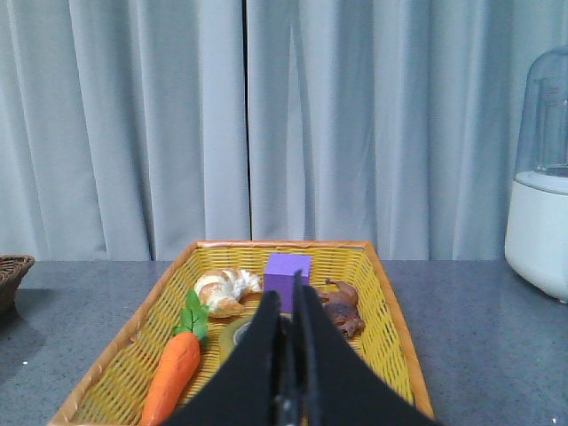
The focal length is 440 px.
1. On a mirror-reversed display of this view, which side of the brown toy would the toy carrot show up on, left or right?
right
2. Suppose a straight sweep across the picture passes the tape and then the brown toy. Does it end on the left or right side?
right
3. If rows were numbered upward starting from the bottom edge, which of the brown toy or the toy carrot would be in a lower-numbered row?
the toy carrot
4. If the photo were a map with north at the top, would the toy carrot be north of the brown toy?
no
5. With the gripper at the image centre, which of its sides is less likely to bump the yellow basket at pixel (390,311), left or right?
left
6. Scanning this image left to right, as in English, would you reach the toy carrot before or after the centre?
before
